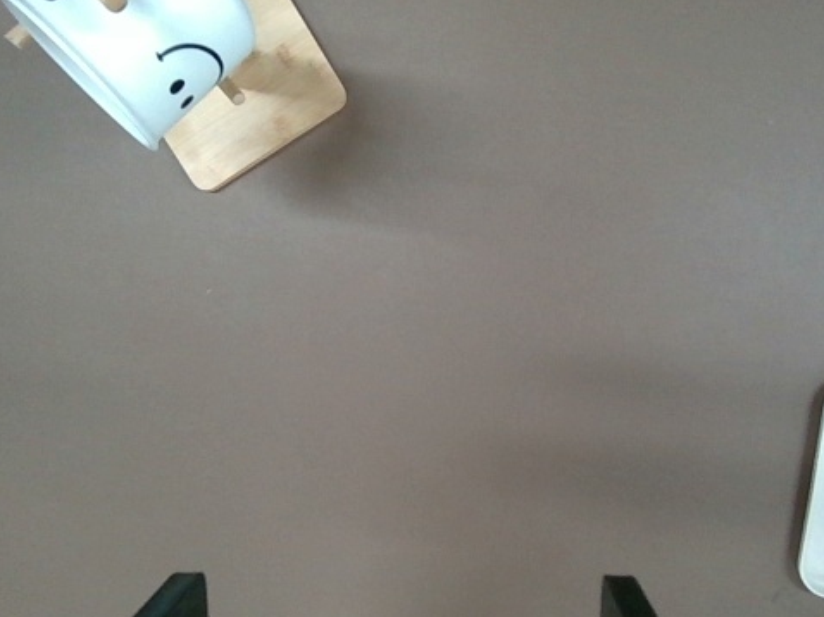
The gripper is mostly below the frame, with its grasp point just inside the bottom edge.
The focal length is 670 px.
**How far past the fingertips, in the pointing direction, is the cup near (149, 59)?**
It's 7.0 in.

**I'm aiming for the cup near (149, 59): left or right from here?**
Left, that's it.

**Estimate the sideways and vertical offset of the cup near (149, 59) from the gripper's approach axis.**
It's 5.4 in left and 7.7 in up in the gripper's frame.

